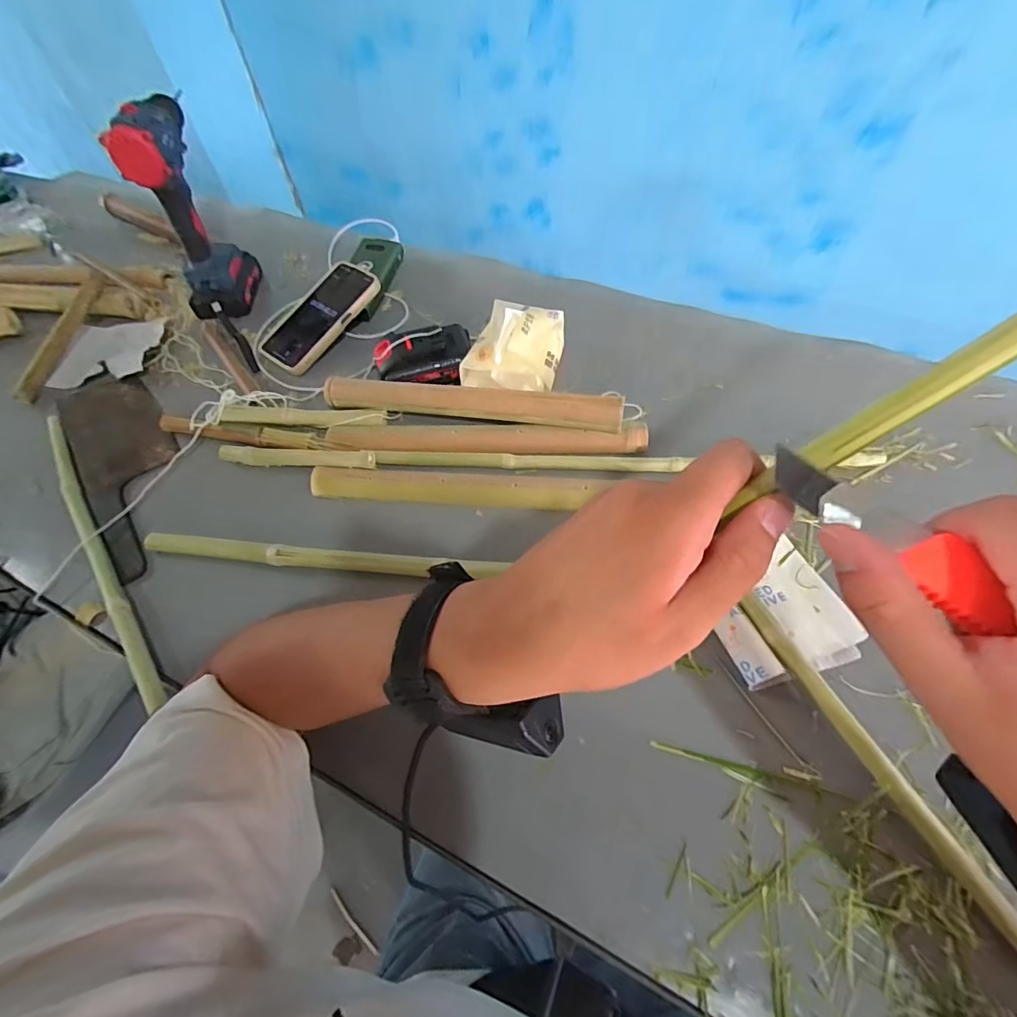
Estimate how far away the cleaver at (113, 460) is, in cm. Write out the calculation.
Edges: (76, 389), (142, 576)
Actual size ≈ 22.0 cm
Size in the image = √((142 − 76)² + (576 − 389)²) = 198 px
Focal length ≈ 490 px
Depth = focal length × actual size ÷ size in the image = 490 × 22.0 ÷ 198 = 54.4 cm
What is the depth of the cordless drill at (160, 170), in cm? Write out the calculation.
Edges: (129, 101), (237, 318)
Actual size ≈ 31.3 cm
Size in the image = √((237 − 129)² + (318 − 101)²) = 242 px
Depth = focal length × actual size ÷ size in the image = 490 × 31.3 ÷ 242 = 63.4 cm
